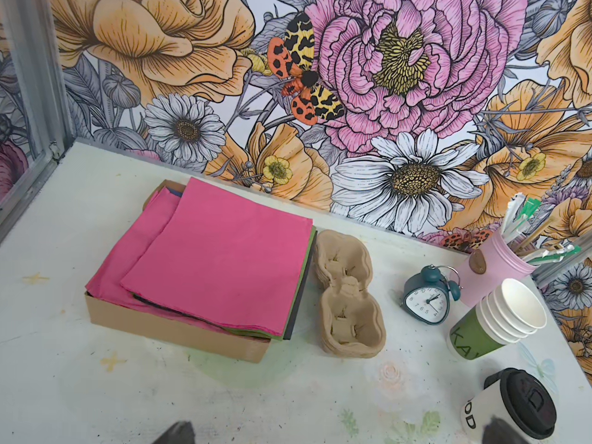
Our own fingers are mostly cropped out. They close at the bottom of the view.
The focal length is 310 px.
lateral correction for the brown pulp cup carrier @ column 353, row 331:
right
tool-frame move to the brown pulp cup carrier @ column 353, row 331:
0.025 m to the right, 0.231 m down and 0.341 m forward
